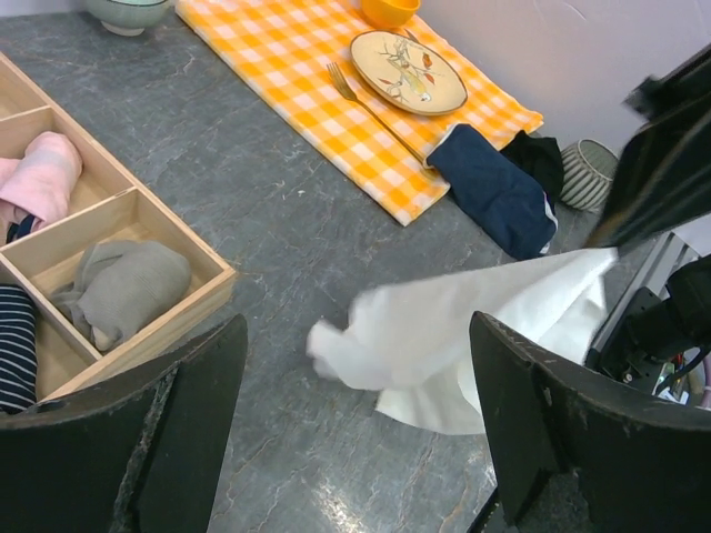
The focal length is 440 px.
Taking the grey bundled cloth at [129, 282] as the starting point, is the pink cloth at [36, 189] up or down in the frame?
up
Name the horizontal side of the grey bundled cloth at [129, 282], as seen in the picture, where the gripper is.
right
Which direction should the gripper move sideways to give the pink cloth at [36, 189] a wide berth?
right
